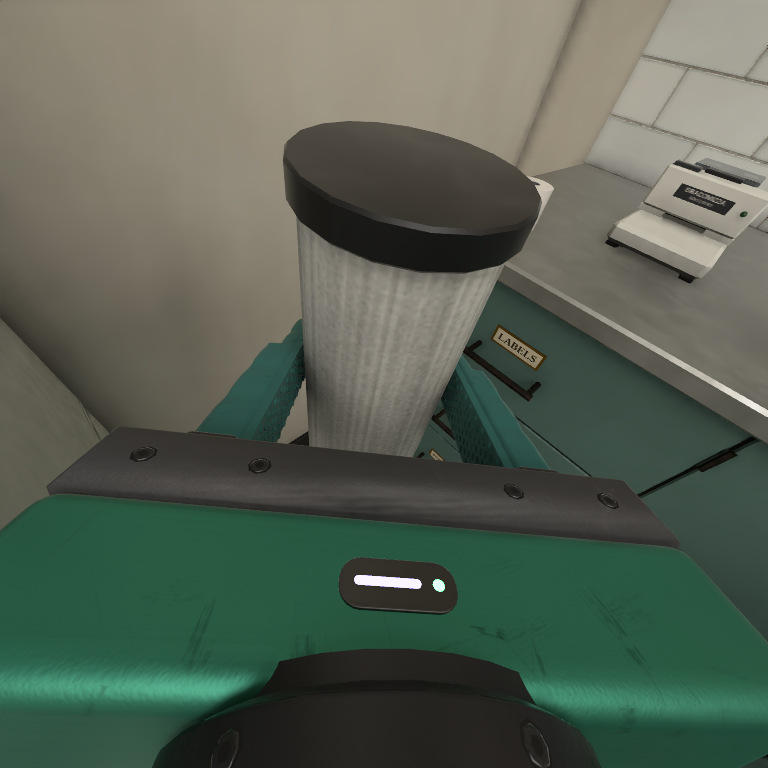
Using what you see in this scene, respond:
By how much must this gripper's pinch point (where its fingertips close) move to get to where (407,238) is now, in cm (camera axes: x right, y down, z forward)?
(1.1, -1.1, -13.0)

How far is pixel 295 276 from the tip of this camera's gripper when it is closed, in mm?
522

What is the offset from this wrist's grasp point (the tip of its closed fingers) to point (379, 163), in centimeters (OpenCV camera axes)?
(0.4, -4.2, -11.0)

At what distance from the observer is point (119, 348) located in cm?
50.7

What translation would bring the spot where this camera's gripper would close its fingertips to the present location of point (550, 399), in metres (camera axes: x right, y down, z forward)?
(0.254, 0.047, 0.274)

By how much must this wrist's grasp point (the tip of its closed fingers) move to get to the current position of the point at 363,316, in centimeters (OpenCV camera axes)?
(-0.1, 0.3, -10.7)

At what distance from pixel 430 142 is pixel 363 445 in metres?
0.13

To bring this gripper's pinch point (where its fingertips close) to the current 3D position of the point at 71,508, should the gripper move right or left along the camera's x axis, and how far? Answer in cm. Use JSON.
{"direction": "left", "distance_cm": 4.8}

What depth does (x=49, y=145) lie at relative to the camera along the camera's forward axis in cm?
33.1

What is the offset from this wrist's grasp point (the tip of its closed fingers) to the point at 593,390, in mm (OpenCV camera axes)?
(283, 33, 220)

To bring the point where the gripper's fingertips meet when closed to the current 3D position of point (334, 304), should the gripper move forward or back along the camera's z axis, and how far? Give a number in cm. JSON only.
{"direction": "back", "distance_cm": 10.4}

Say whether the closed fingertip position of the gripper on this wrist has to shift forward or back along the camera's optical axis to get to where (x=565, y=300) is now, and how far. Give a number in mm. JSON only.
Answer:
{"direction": "forward", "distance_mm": 183}

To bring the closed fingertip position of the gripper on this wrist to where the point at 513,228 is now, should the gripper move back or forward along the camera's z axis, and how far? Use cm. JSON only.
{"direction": "back", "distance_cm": 12.4}

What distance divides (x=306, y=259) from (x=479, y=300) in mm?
58

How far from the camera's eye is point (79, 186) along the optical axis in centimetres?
36.5

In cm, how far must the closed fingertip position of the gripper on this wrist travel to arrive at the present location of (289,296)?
53.7

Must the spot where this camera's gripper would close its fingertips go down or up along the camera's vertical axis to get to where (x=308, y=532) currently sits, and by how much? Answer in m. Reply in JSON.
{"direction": "down", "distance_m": 0.051}

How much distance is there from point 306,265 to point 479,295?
0.06m

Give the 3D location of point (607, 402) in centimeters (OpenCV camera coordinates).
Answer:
(29.3, 2.4, 42.1)

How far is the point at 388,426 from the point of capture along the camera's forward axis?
147mm
